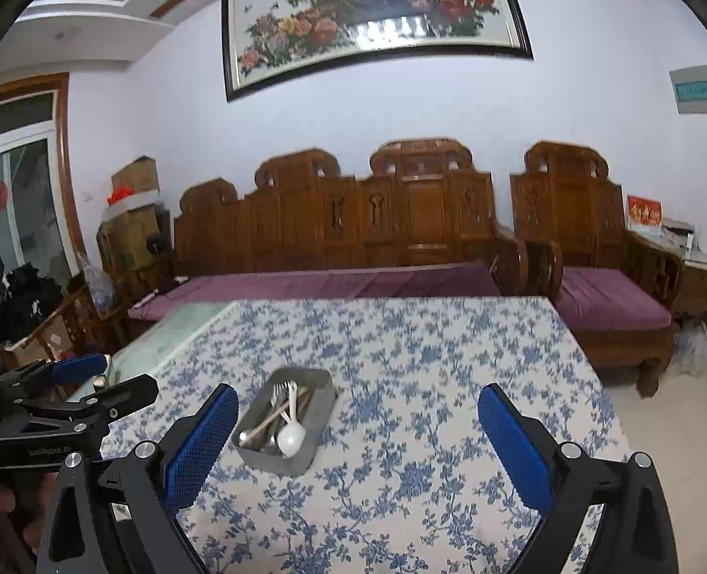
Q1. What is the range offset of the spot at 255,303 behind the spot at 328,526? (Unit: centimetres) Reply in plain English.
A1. The camera's distance to the spot at 255,303 is greater than its distance to the spot at 328,526 by 71.2 cm.

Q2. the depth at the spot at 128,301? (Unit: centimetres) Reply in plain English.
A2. The distance between the lens and the spot at 128,301 is 157.7 cm.

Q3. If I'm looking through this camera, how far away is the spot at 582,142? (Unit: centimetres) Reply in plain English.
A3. Along the camera's viewing axis, the spot at 582,142 is 109.0 cm out.

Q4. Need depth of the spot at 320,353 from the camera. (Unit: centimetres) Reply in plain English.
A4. In camera coordinates, the spot at 320,353 has a depth of 68.2 cm.

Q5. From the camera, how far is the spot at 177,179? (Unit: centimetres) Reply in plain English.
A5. The spot at 177,179 lies at roughly 184.2 cm from the camera.

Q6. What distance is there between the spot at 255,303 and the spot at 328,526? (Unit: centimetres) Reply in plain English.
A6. Going straight from the spot at 255,303 to the spot at 328,526 covers 81.7 cm.

